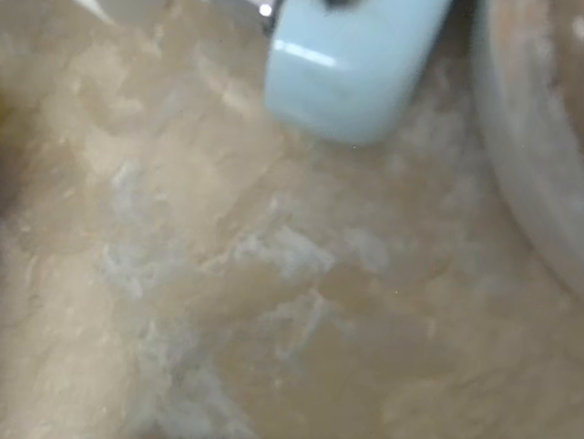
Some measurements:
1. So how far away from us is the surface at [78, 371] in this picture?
The surface at [78, 371] sits about 4.1 inches away.
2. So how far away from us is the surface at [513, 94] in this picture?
The surface at [513, 94] sits about 2.9 inches away.
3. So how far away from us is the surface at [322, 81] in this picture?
The surface at [322, 81] sits about 2.9 inches away.
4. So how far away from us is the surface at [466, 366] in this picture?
The surface at [466, 366] sits about 3.8 inches away.
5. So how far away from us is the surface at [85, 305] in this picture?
The surface at [85, 305] sits about 4.2 inches away.
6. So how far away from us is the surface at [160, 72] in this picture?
The surface at [160, 72] sits about 4.1 inches away.
